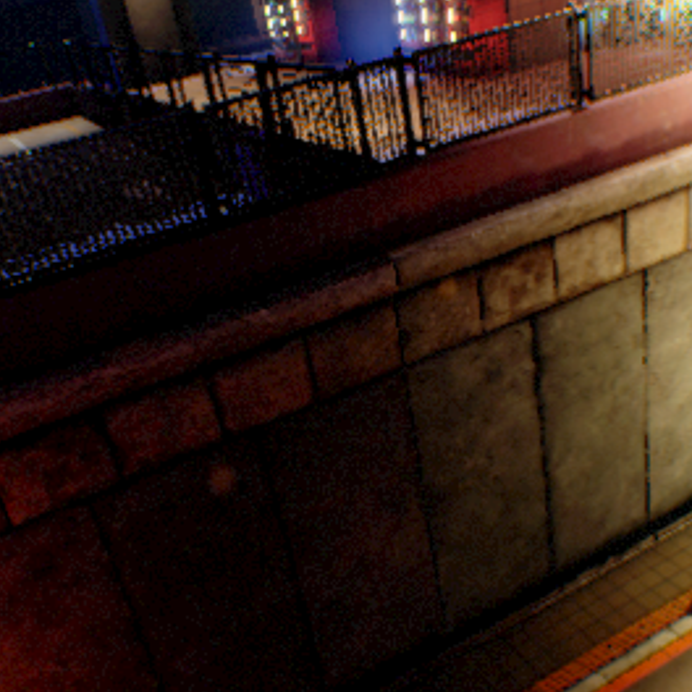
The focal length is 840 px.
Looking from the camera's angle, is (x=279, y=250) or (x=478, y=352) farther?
(x=478, y=352)

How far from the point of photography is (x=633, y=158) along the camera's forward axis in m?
11.4

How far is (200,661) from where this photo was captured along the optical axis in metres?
10.5

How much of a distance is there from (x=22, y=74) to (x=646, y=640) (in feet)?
126

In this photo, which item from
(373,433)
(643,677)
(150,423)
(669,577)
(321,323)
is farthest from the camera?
(669,577)

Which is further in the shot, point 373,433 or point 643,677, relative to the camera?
point 643,677

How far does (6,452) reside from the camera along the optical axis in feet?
27.8

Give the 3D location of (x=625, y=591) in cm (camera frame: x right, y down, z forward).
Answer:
(436, 383, 1293)

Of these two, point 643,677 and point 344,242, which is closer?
point 344,242

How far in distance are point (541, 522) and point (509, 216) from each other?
4.92 meters

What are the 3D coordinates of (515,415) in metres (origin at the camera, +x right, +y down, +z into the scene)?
(2.37, 0.98, 11.65)

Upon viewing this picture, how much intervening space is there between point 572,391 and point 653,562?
3572 millimetres

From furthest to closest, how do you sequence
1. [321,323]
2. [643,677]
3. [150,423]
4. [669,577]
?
1. [669,577]
2. [643,677]
3. [321,323]
4. [150,423]

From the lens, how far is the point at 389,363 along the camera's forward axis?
1031 centimetres

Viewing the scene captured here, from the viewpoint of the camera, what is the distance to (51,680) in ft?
31.4

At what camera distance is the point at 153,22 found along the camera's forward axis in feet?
92.7

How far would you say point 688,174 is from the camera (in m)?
11.4

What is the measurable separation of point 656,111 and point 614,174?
3.45 feet

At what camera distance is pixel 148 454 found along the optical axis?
9.20 metres

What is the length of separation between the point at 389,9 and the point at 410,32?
7.41ft

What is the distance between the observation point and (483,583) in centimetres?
1244

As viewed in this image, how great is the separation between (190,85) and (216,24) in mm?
17780

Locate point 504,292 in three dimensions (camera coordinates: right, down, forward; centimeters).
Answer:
(205, -68, 1079)
